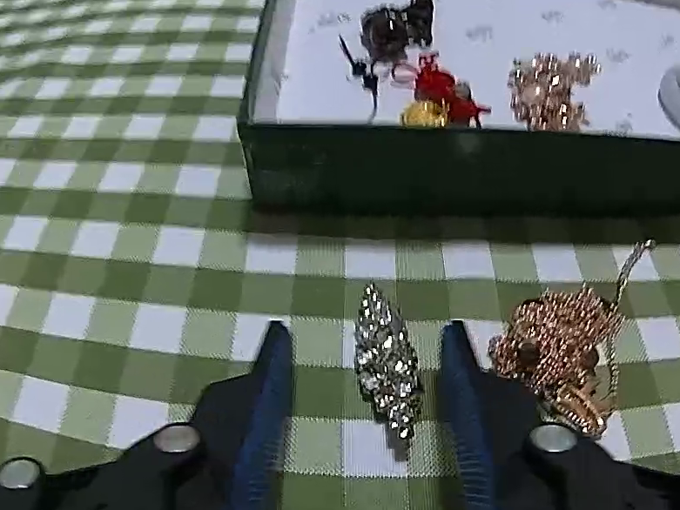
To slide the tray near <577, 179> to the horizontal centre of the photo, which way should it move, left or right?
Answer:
Left.
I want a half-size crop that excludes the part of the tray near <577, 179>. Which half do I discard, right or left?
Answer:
Right.
